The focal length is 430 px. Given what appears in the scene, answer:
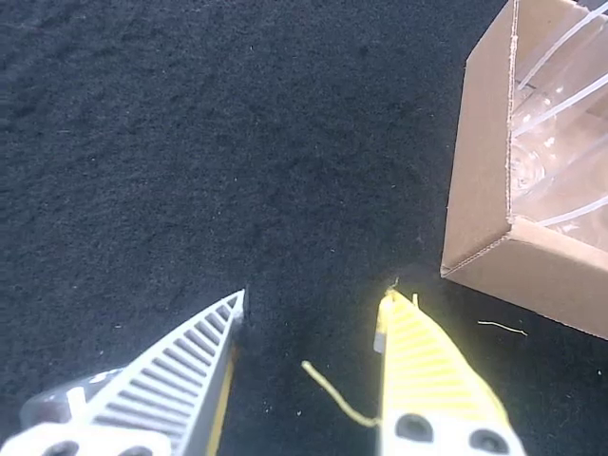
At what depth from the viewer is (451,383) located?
0.089 metres

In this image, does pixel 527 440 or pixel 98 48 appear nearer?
pixel 527 440

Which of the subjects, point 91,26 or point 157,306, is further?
point 91,26

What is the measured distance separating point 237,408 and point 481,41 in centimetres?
22.4

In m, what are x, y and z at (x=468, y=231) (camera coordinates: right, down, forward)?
(0.072, 0.004, 0.177)

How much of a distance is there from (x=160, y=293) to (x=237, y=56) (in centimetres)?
12.5

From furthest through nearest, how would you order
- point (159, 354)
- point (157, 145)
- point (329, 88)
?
point (329, 88)
point (157, 145)
point (159, 354)

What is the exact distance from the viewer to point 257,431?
153mm

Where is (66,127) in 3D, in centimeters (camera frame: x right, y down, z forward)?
(-9.6, -4.0, 18.3)

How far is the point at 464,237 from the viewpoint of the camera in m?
0.179

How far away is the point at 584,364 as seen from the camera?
19.0cm

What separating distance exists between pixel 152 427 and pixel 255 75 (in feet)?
0.590

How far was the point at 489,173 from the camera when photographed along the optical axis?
17.4cm

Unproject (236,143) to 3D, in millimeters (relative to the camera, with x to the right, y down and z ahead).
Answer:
(-26, -36, 198)

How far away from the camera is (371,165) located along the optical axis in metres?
0.209

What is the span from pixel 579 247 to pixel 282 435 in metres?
0.124

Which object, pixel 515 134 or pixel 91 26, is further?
pixel 515 134

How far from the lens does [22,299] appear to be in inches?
6.06

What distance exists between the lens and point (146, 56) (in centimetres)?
20.6

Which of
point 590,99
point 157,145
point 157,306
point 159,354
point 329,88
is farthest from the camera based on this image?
point 590,99

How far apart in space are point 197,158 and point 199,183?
13 mm

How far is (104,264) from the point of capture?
0.164 m

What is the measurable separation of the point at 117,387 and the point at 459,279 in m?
0.153
